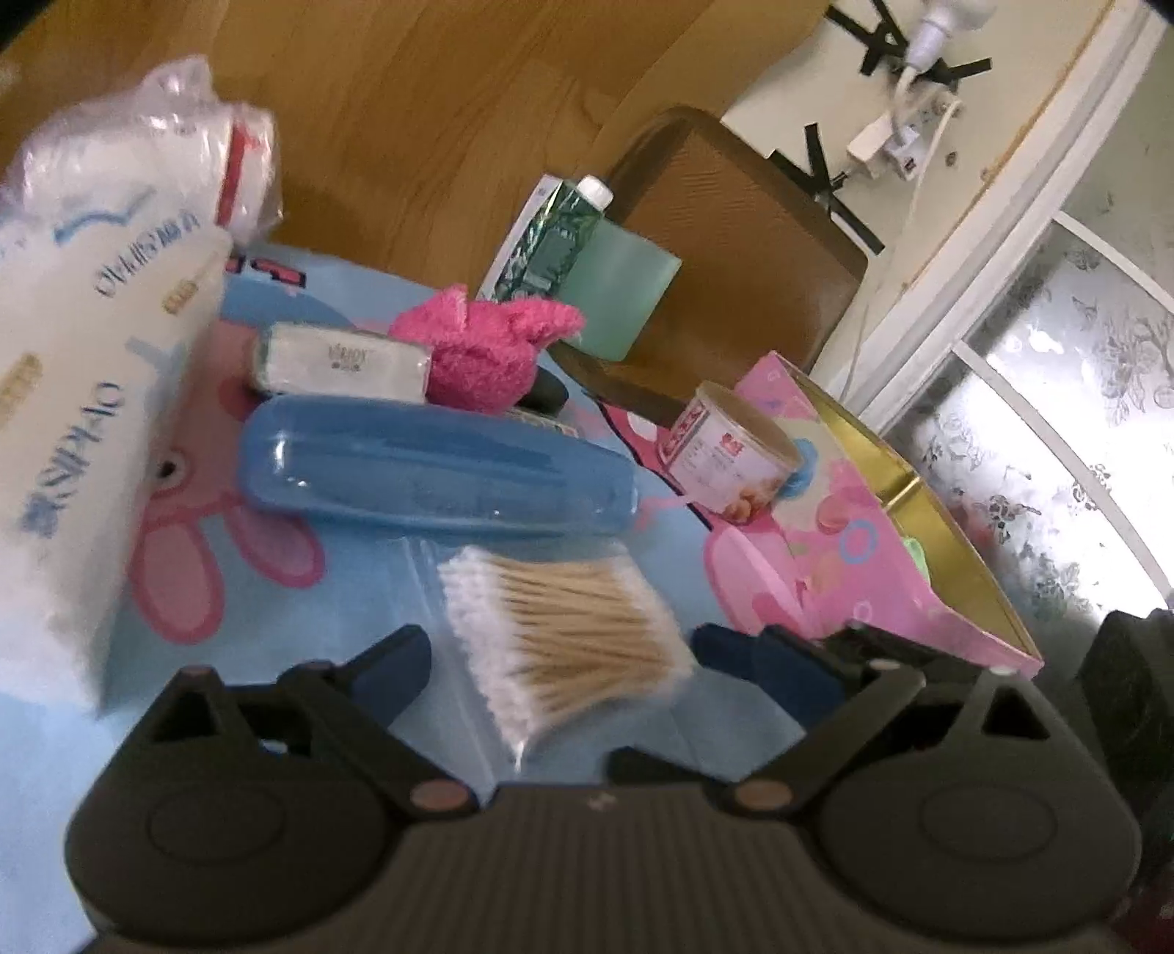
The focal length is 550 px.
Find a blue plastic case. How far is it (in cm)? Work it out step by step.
Pixel: (439, 470)
Endpoints: (430, 532), (448, 409)
Apparent span = √((448 − 430)² + (532 − 409)²) = 124 px
Actual span ≈ 3.6 cm
Distance = focal length × actual span ÷ apparent span = 550 × 3.6 ÷ 124 = 16.0 cm
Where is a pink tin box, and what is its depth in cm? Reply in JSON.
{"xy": [821, 470], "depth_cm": 34.9}
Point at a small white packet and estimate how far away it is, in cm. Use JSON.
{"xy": [338, 362], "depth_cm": 13.8}
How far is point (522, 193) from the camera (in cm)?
38.2
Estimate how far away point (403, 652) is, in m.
0.120
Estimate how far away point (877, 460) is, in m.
0.567
